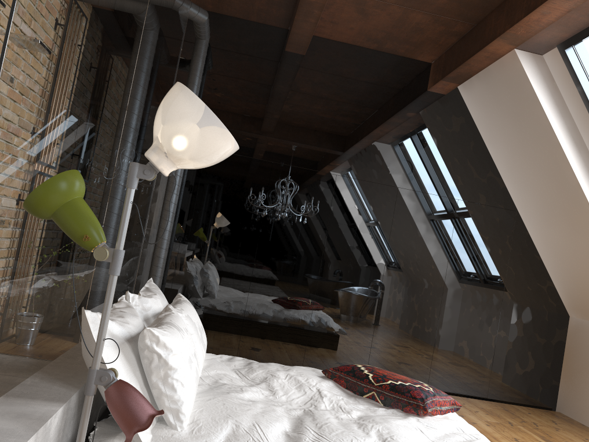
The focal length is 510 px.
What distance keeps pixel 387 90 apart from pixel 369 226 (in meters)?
1.43

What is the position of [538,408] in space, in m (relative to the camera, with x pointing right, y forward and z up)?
(2.57, 5.43, -1.98)

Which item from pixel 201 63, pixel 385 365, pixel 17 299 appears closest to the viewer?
pixel 17 299

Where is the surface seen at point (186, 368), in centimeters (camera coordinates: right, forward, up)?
(-44, 208, -59)

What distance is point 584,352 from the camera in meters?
5.19

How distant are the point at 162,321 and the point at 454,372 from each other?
393 cm

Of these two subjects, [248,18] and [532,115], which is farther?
[248,18]

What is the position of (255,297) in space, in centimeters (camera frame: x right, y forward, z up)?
(-39, 509, -76)

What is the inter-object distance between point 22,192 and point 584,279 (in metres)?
5.00

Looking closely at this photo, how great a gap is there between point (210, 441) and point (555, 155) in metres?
3.92

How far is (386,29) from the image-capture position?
15.9 ft

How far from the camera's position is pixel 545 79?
4.38 m

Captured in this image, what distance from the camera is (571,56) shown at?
412 centimetres

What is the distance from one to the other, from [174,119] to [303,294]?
3.90 meters

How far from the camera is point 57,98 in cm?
175

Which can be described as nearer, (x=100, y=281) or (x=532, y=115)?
(x=100, y=281)

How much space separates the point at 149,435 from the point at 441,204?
13.6 feet

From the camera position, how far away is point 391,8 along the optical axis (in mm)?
4437

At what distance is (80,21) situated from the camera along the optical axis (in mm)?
1834

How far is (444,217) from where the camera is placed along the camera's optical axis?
537 centimetres

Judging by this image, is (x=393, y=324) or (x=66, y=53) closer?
(x=66, y=53)

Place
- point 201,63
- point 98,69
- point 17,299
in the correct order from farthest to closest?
point 201,63
point 98,69
point 17,299

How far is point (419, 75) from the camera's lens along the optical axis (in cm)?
539
